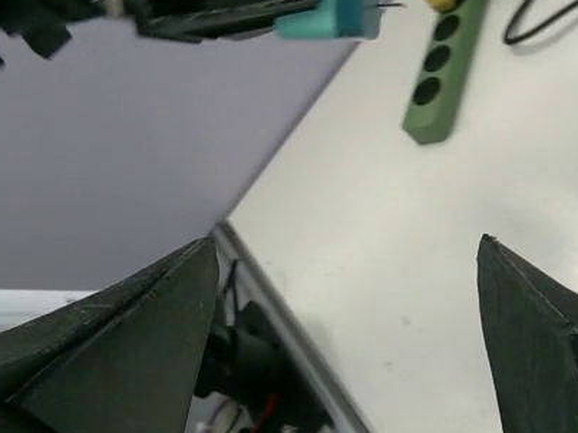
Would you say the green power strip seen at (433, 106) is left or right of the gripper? right
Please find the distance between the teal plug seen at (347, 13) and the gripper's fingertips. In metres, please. 0.135m
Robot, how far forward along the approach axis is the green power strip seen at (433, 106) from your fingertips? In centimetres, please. 35.2cm
